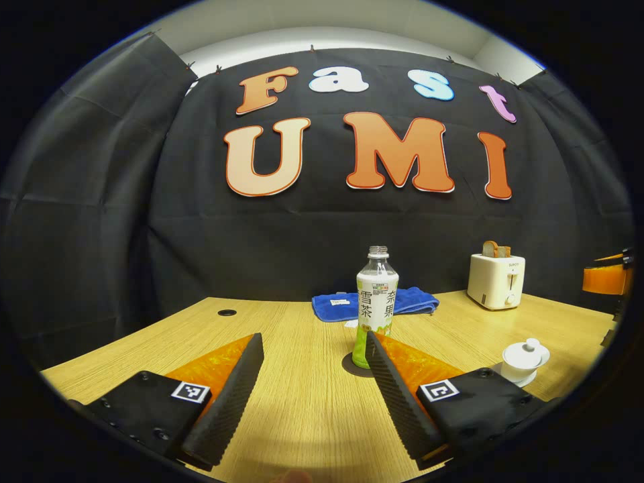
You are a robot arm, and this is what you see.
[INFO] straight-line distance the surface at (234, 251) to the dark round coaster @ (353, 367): 513 mm.
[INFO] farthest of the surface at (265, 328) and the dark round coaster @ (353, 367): The surface at (265, 328).
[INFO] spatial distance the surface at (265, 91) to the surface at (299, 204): 549 mm.
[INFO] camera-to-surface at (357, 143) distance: 574 mm.
